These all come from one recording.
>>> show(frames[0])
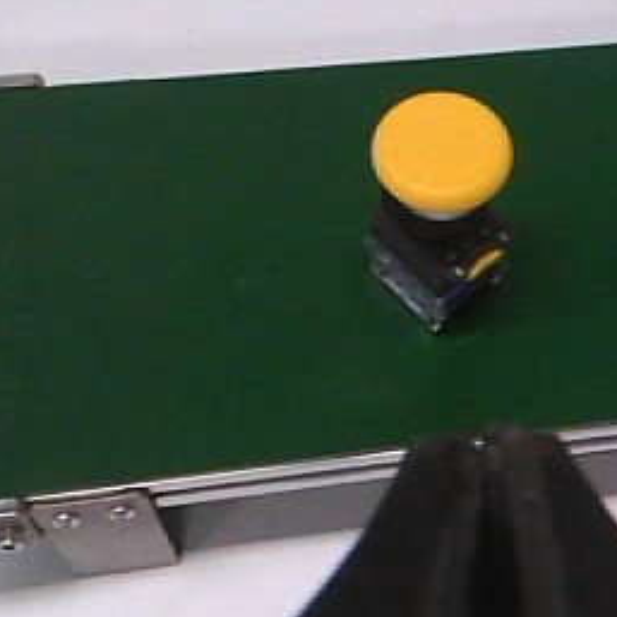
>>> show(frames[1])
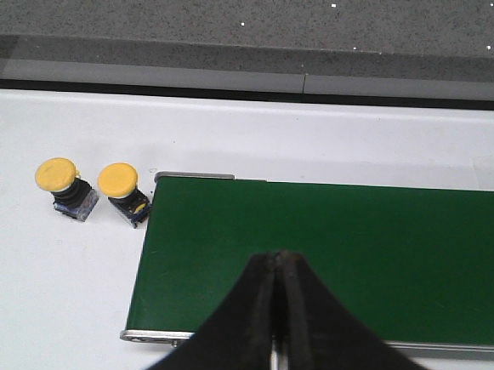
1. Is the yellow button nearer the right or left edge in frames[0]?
right
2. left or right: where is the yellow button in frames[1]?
left
